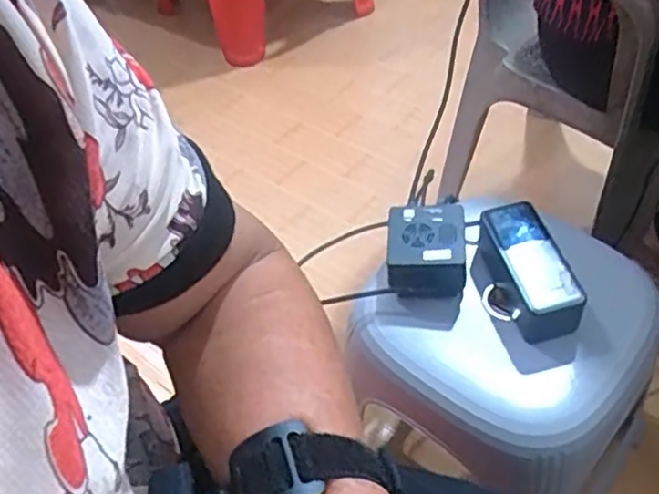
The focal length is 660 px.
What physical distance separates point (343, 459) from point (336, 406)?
0.092ft

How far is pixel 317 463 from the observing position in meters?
0.23

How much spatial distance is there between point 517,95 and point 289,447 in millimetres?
739

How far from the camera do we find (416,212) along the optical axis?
24.85 inches

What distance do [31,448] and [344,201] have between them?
997 millimetres

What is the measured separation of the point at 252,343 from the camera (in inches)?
10.94

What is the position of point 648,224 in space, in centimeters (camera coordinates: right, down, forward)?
(43.6, -3.1, 87.6)

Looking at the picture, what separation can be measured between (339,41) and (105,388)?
134.7 centimetres

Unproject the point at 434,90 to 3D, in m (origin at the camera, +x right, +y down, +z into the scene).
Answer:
(0.213, -0.317, 1.318)

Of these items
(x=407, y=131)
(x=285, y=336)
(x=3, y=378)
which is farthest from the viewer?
(x=407, y=131)

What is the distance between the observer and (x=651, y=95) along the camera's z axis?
2.472 feet

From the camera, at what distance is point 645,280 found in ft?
1.98

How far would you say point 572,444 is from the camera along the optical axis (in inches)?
20.75

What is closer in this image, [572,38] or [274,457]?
[274,457]

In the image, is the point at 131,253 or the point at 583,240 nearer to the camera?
the point at 131,253

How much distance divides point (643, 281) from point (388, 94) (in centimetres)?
85.8

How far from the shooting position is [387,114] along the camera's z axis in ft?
4.30

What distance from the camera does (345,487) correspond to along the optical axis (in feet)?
0.75

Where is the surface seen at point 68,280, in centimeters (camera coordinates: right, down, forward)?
(-8.2, 1.0, 21.1)

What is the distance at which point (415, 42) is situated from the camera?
148.9 cm

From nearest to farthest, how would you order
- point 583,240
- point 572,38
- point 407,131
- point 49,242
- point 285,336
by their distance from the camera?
point 49,242
point 285,336
point 583,240
point 572,38
point 407,131
